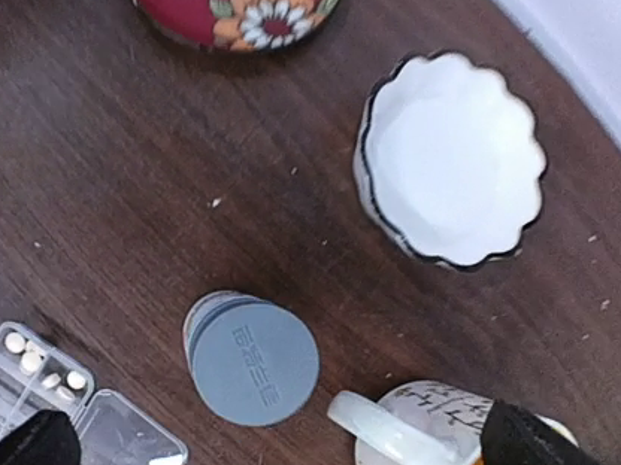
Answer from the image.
Against the white bowl at column 450, row 155, is the grey cap at column 254, row 362 positioned right or left in this shot?
Answer: Left.
Does the grey cap at column 254, row 362 need to move down or up in the image so that it reaches the white bowl at column 450, row 155?
Answer: Up.
Would carrying the grey cap at column 254, row 362 to the white bowl at column 450, row 155 move it farther from the camera or closer to the camera?
Answer: Farther.
